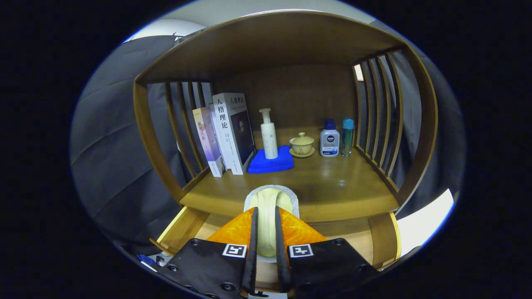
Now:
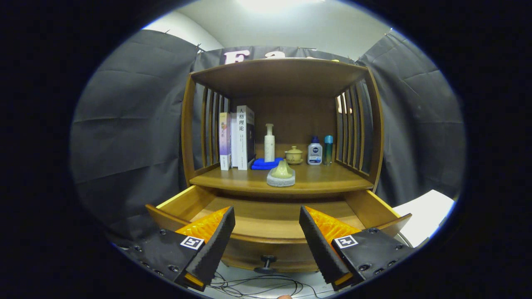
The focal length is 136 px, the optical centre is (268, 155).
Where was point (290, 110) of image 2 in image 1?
[292, 84]
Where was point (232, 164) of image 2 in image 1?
[225, 167]
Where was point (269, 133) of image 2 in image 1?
[266, 121]
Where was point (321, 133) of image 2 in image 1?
[337, 114]
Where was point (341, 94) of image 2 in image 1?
[361, 64]
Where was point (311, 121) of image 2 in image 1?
[323, 97]
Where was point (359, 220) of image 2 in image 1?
[371, 238]
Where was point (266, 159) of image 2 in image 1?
[267, 154]
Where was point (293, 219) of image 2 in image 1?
hidden
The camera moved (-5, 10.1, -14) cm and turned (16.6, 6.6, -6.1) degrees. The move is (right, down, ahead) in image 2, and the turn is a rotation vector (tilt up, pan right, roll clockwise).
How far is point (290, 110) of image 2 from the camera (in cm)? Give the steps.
Match in image 1: (292, 84)
Lens distortion: too large to triangulate
Estimated depth ≈ 61.9 cm
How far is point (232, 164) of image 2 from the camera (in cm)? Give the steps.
Match in image 1: (225, 167)
Lens distortion: small
Without the rotation = (225, 167) rotated by (-16.6, -6.6, 6.1) degrees = (200, 204)
Parallax in y = 204 - 164 = 40 px
Pixels from centre = 204 - 155 = 49 px
Depth = (focal length * move down - pixels from centre * move ahead) / parallax = (136 * 10.1 - 49 * (-14)) / 40 = (1373.6 - (-686)) / 40 = 2059.6 / 40 = 51.5 cm
